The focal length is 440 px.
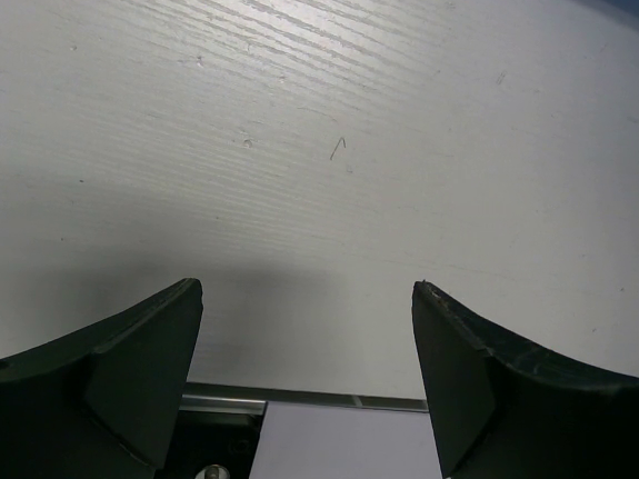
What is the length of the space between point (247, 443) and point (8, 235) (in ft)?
0.55

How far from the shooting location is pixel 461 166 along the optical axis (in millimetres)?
246

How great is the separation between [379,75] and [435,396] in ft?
0.53

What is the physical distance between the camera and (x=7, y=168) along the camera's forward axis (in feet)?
0.61

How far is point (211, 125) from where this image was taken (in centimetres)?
20.4

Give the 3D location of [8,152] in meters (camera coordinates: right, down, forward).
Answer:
(-0.134, -0.037, 0.186)

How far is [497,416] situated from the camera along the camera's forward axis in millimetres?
77

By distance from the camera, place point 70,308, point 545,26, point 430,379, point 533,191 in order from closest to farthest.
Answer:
point 430,379
point 70,308
point 545,26
point 533,191

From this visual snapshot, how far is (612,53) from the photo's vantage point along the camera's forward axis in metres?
0.25

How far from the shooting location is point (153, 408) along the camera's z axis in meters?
0.11

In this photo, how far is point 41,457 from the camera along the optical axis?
0.222 feet

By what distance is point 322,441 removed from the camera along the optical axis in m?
0.27

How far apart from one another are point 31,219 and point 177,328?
0.12 metres

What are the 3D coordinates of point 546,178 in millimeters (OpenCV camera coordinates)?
(139, -37, 265)

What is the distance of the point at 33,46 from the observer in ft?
0.58

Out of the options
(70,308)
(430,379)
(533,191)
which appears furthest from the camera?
(533,191)

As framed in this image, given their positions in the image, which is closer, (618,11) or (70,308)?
(70,308)

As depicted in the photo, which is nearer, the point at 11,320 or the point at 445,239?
the point at 11,320

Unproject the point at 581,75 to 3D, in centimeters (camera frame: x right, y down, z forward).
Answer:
(15.3, -9.6, 25.1)

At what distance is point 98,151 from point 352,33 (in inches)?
5.15

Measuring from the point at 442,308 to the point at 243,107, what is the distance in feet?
0.46

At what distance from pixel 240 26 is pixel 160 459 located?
17.5 centimetres
